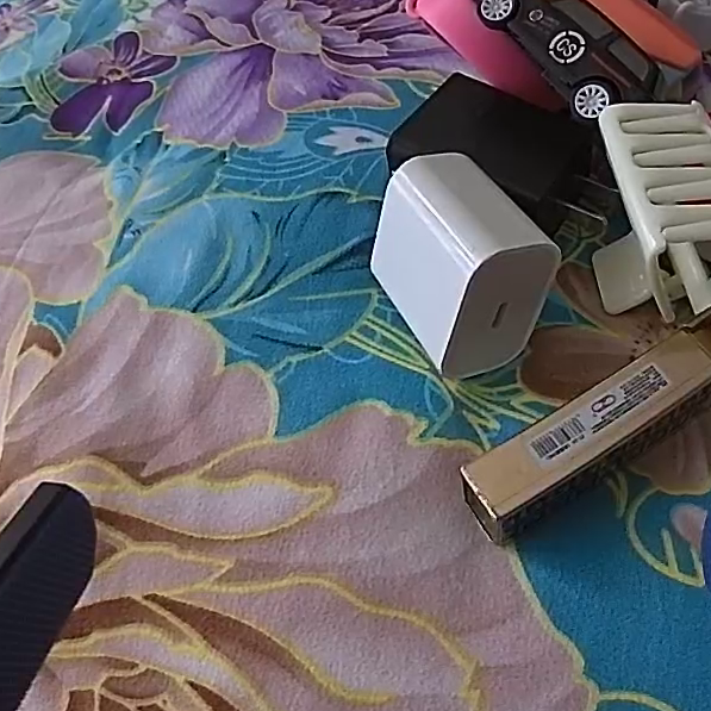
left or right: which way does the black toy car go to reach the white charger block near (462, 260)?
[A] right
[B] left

B

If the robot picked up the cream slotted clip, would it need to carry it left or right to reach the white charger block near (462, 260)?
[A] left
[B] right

A

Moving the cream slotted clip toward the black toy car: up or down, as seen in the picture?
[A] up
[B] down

A

